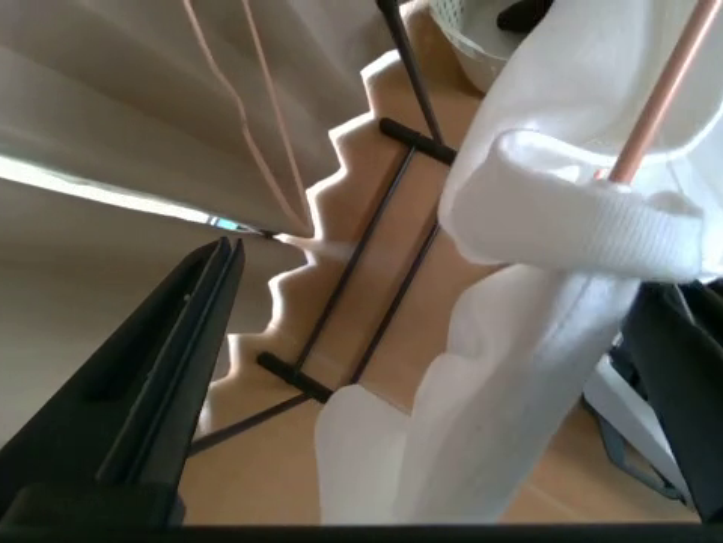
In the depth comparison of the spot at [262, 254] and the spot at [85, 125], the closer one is the spot at [85, 125].
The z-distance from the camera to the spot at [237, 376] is 4.6 ft.
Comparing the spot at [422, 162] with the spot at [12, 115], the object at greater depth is the spot at [422, 162].
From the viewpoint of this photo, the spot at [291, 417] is 4.4 ft away.
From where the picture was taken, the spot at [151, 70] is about 2.2 ft away.
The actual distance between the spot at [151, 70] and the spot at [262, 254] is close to 1.9 ft.
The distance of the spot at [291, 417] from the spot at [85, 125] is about 3.1 ft.
